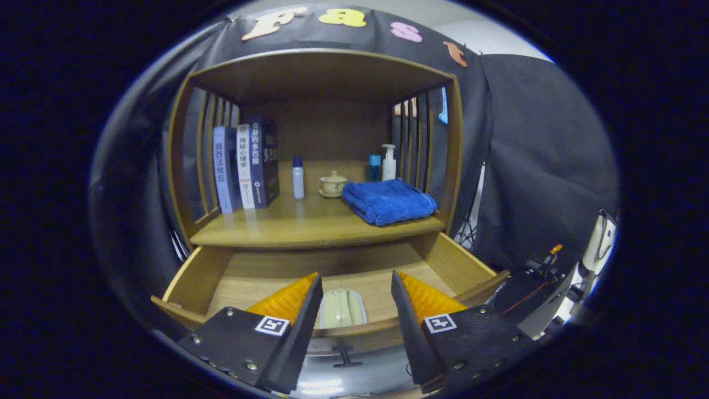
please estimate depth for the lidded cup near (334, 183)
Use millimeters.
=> 497
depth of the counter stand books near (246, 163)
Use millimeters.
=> 381
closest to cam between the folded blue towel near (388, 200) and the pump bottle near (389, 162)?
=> folded blue towel
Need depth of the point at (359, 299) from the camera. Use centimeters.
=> 27.4
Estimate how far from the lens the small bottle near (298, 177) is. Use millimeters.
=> 483
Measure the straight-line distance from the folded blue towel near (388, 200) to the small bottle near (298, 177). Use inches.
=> 10.8
